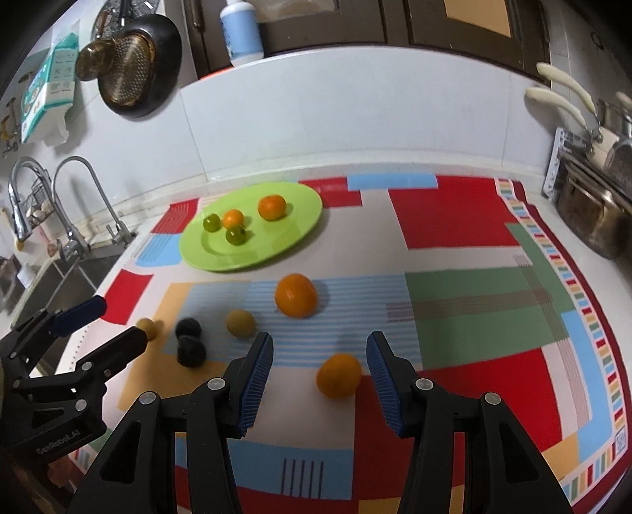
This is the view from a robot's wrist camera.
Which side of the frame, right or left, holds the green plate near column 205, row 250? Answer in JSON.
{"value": "left"}
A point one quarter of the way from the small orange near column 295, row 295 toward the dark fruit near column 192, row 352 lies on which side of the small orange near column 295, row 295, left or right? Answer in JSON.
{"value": "left"}
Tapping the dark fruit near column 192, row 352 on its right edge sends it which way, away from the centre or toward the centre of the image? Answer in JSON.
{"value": "away from the centre"}
